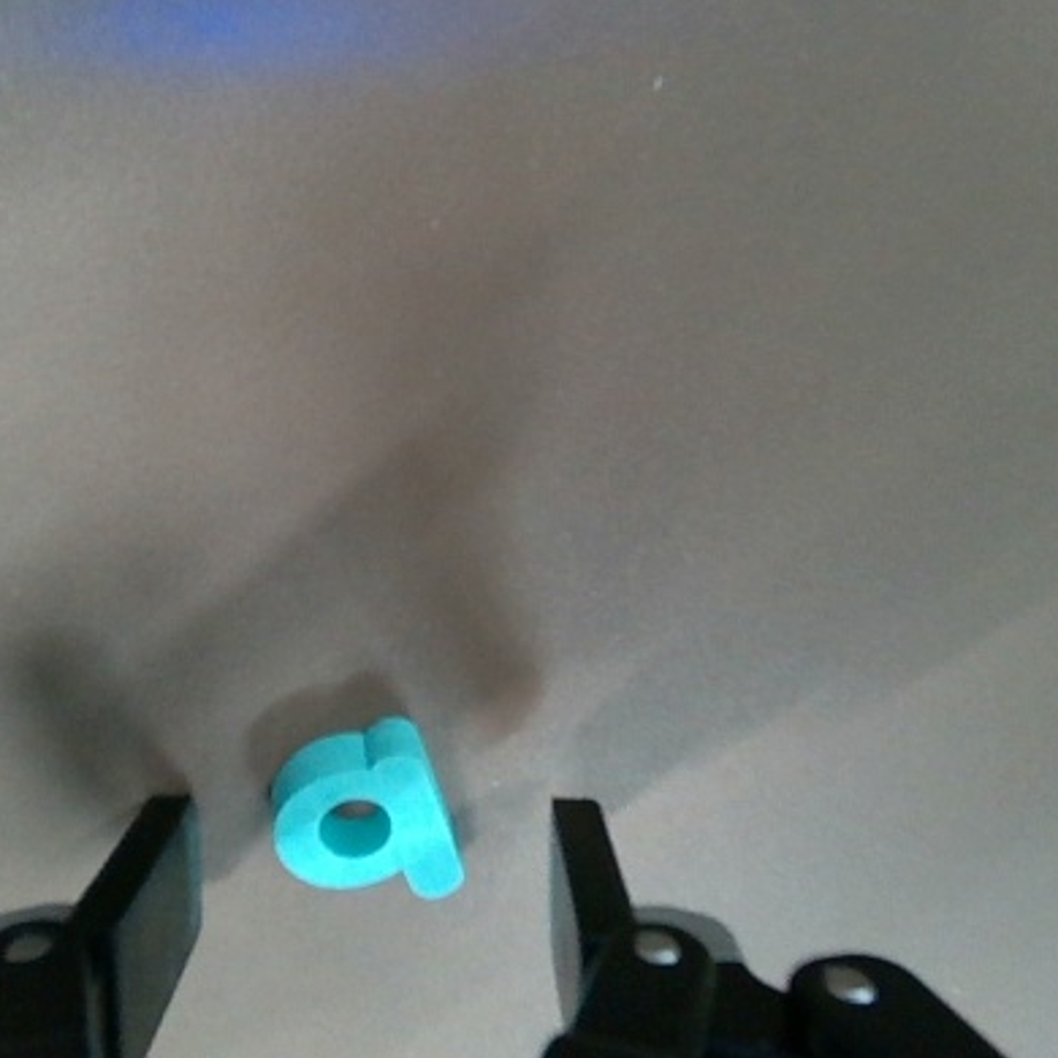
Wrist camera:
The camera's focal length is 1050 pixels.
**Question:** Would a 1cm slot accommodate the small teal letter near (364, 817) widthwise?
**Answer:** no

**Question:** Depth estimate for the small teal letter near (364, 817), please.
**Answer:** approximately 15.9cm

